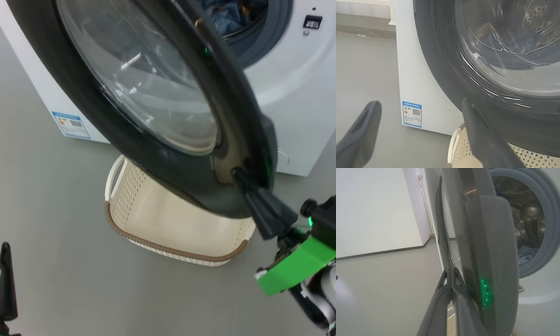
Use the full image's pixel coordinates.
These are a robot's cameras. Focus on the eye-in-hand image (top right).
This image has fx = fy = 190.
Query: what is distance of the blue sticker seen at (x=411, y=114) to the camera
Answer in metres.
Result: Around 0.649 metres.
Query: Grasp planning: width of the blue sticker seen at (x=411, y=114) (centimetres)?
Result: Around 7.0 centimetres.
